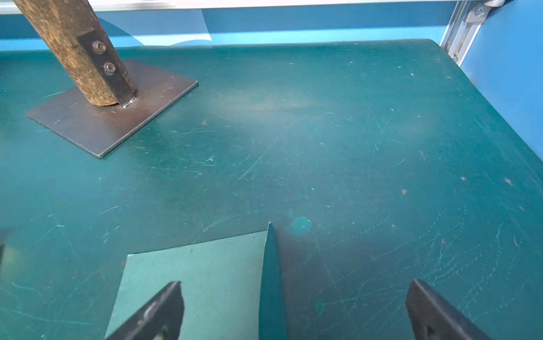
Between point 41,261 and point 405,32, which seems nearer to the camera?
point 41,261

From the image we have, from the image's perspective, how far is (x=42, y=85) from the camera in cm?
35.7

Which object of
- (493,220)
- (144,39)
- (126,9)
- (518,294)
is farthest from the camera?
(144,39)

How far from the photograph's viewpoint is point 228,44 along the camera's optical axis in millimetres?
414

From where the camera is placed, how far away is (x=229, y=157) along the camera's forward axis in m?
0.249

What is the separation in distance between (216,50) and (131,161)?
9.23 inches

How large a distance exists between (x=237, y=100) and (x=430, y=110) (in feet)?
0.801

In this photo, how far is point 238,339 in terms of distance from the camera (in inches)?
6.02

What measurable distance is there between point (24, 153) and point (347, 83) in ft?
1.261

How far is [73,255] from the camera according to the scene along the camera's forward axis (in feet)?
0.646

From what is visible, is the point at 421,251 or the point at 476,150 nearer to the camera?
the point at 421,251

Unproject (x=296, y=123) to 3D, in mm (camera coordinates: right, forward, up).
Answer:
(31, 275, 52)

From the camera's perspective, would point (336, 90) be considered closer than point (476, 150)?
No

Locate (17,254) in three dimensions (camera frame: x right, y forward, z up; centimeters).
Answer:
(-19.5, 20.2, -6.1)

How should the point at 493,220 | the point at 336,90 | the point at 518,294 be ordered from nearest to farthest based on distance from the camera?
the point at 518,294, the point at 493,220, the point at 336,90

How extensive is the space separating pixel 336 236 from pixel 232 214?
0.090 m

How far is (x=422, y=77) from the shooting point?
1.046 feet

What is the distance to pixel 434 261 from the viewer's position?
16.9 centimetres

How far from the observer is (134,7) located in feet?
1.169

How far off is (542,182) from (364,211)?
177mm

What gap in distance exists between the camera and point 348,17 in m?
0.377

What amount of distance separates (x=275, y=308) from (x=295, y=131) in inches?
6.64

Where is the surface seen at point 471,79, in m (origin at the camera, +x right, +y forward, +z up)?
(0.317, 0.342, 0.134)
